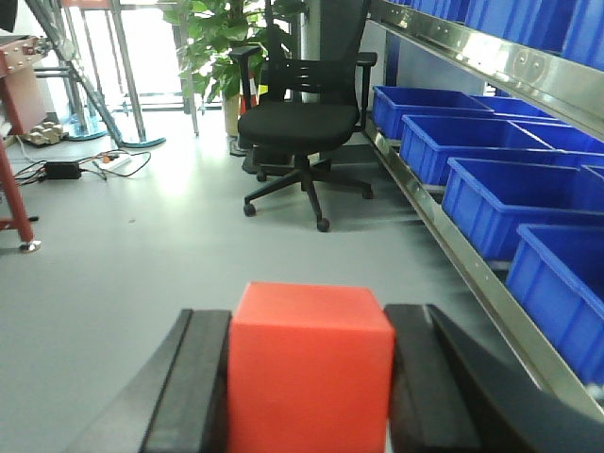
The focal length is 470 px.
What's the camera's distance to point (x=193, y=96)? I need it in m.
2.966 metres.
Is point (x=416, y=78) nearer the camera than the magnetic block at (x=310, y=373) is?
No.
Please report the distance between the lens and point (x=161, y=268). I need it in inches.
70.5 inches.
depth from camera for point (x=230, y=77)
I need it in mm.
2695 millimetres.
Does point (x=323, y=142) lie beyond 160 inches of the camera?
No.
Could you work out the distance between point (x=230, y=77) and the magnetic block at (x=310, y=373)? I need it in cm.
275.3 centimetres.
